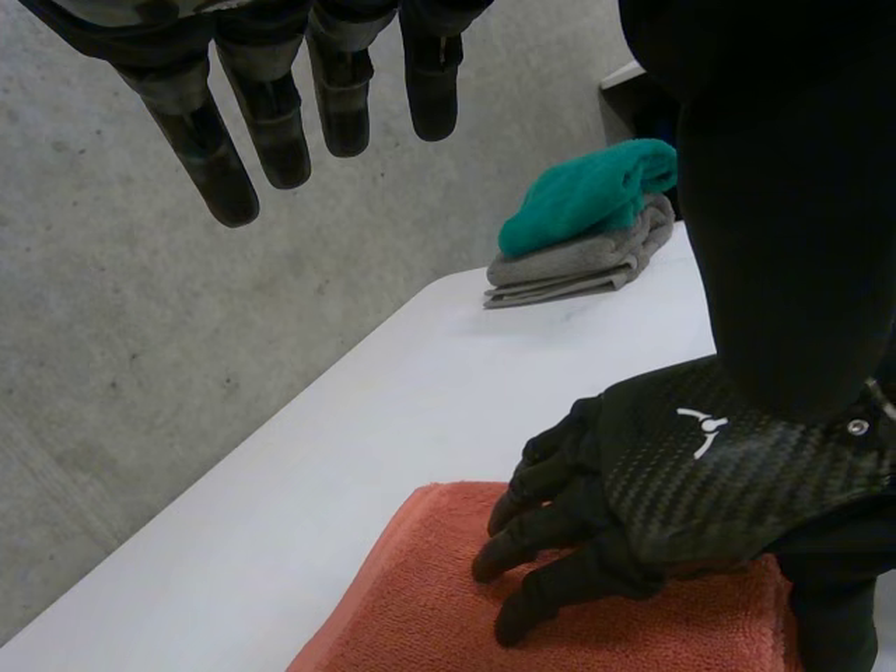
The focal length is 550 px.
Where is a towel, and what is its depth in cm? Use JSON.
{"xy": [592, 192], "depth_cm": 59.0}
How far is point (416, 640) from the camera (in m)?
0.276
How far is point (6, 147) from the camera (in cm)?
56.5
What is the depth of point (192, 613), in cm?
43.2
